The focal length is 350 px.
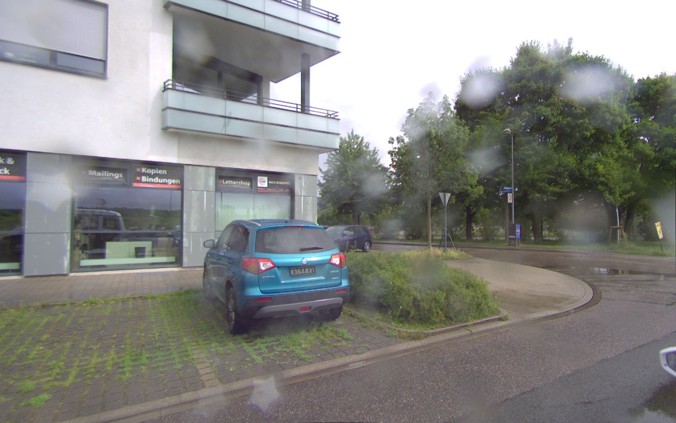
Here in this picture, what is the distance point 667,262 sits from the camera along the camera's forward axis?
13393 mm

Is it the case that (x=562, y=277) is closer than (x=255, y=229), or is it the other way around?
(x=255, y=229)

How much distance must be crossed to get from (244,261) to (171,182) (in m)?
7.29

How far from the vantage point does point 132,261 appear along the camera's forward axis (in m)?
10.1

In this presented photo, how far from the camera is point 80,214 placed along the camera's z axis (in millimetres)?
9498

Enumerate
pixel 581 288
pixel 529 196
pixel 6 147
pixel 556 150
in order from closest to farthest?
1. pixel 581 288
2. pixel 6 147
3. pixel 556 150
4. pixel 529 196

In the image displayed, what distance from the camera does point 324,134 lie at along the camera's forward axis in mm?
12688

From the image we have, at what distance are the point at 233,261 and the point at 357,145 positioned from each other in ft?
103

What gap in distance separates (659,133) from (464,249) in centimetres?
2090

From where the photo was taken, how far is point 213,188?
36.4ft

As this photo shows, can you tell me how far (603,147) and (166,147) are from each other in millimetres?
28364

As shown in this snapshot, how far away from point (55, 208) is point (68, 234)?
2.32 feet

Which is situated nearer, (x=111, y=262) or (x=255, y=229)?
(x=255, y=229)

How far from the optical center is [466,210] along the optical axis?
38537mm

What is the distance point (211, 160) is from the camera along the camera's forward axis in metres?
11.0

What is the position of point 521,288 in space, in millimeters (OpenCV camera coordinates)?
(4192, 1647, 8035)

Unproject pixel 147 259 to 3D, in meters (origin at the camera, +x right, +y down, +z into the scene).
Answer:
(-5.91, 1.35, 10.61)

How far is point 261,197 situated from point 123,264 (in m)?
4.64

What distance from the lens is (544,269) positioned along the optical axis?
37.9 ft

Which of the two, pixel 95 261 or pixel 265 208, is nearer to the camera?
pixel 95 261

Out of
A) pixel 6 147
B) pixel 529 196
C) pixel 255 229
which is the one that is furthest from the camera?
pixel 529 196

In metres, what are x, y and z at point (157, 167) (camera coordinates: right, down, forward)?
(-5.51, -1.35, 10.46)

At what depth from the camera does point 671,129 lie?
25.0 meters
